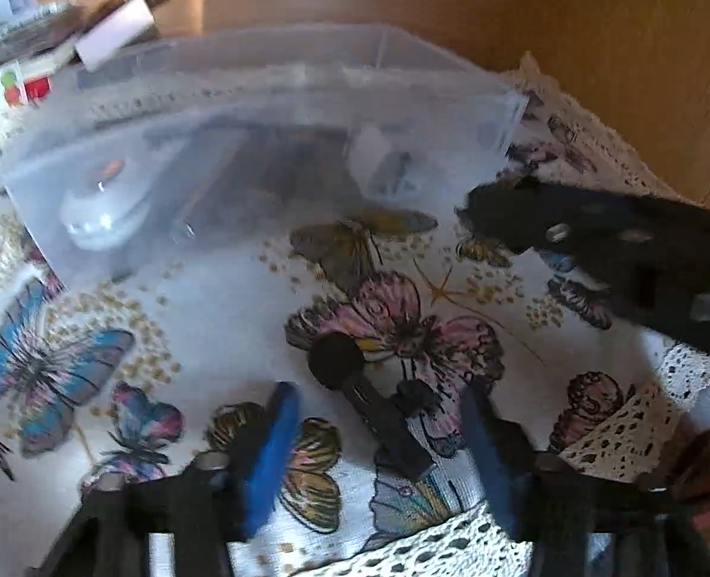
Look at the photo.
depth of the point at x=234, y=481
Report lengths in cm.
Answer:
From the lens, the point at x=234, y=481 is about 7 cm away.
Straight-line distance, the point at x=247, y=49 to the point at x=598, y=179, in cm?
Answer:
The direct distance between the point at x=247, y=49 and the point at x=598, y=179 works out to 33 cm.
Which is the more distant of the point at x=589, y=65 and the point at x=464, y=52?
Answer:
Looking at the point at x=589, y=65 and the point at x=464, y=52, the one further back is the point at x=464, y=52.
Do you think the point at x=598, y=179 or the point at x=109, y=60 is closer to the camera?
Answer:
Of the point at x=598, y=179 and the point at x=109, y=60, nearest the camera position is the point at x=109, y=60.
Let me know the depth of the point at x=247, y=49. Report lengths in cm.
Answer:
The depth of the point at x=247, y=49 is 22 cm.
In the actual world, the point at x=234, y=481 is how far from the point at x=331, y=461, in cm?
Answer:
distance from the point at x=234, y=481 to the point at x=331, y=461 is roughly 5 cm
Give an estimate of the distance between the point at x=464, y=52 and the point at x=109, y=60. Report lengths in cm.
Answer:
The estimated distance from the point at x=109, y=60 to the point at x=464, y=52 is 42 cm.
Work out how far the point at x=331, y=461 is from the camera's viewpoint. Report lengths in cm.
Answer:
The depth of the point at x=331, y=461 is 11 cm.
